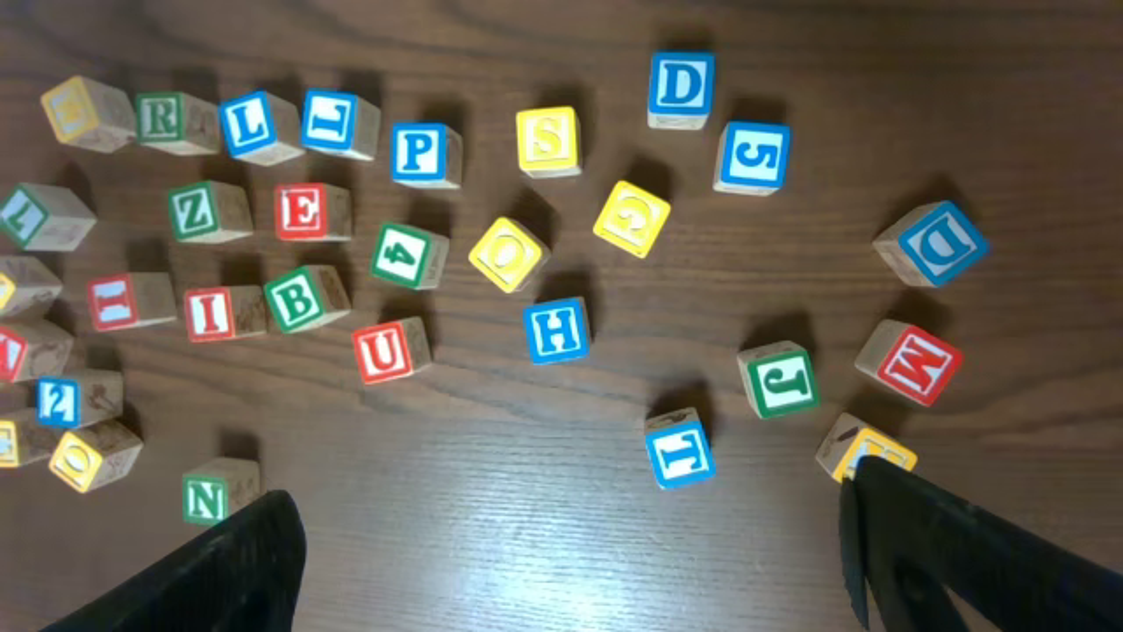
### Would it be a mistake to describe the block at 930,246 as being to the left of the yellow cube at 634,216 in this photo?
yes

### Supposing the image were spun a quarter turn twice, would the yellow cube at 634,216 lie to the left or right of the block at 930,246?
right

